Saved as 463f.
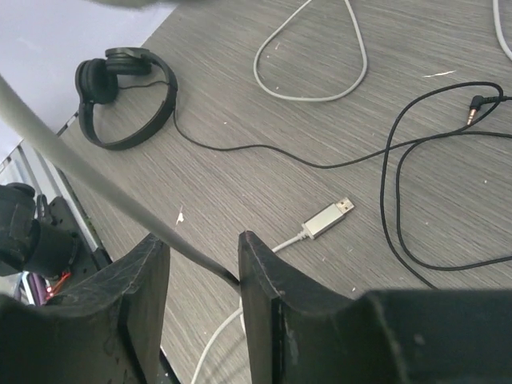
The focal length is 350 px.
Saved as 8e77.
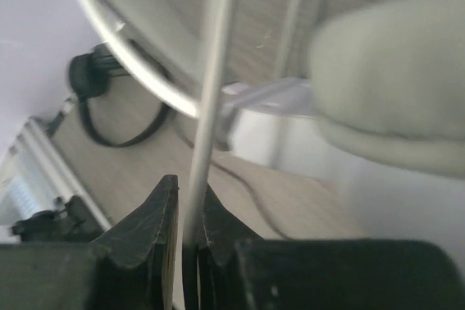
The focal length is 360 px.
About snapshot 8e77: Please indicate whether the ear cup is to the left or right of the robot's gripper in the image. Left.
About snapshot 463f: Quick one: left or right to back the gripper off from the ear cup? Right.
